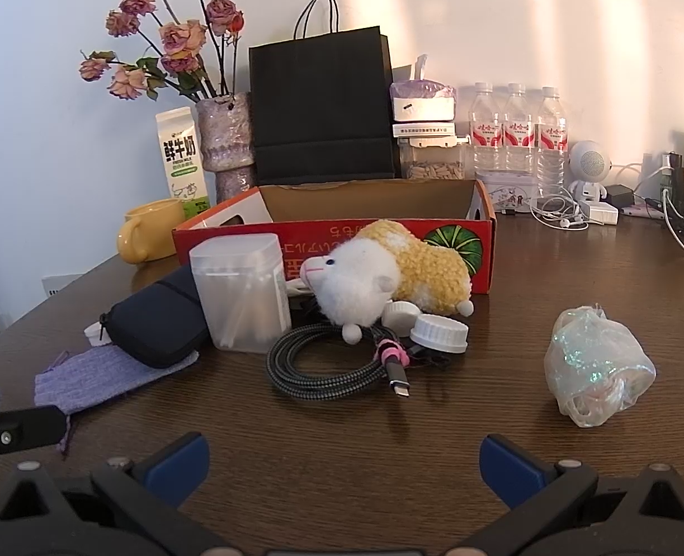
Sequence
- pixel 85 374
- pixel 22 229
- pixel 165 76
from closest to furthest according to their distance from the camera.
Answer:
pixel 85 374, pixel 165 76, pixel 22 229

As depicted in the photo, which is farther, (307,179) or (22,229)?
(22,229)

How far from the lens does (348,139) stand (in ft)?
2.327

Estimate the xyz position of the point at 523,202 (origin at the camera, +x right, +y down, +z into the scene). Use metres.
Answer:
(0.304, -0.136, 0.653)

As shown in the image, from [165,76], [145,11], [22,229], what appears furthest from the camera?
[22,229]

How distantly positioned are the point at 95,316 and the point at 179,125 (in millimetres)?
453

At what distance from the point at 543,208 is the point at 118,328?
2.150 feet

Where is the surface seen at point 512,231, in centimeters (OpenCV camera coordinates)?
(24.3, -7.2, 56.3)

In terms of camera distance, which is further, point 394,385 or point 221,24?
point 221,24

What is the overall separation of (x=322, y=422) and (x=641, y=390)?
19.3cm

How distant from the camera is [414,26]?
70.2cm

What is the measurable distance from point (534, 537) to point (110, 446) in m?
0.261

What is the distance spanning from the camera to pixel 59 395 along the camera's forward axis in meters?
0.271

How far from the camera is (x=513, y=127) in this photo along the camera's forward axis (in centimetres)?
69.3

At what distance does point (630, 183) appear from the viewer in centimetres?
70.1

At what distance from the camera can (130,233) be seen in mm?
544

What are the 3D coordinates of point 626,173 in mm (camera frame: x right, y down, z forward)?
(580, -239, 696)

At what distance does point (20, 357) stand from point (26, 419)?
0.308m

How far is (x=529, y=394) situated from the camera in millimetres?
242

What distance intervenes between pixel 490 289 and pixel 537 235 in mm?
214

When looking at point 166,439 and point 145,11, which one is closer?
point 166,439

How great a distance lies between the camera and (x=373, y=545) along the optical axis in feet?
0.512

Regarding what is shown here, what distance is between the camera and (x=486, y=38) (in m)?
0.677
